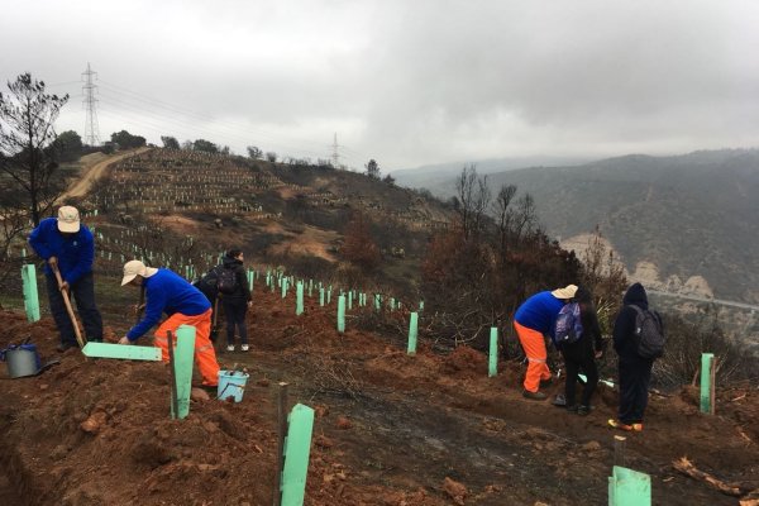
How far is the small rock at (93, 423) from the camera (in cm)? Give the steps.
Opposite edges: (84, 432), (106, 413)
Real size ~ 21.4 cm
Size in pixels = sqrt((106 - 84)**2 + (432 - 413)**2) = 29 px
Focal length ~ 510 px
Distance from the camera = focal length * real size / size in pixels = 510 * 21.4 / 29 = 376.3 cm
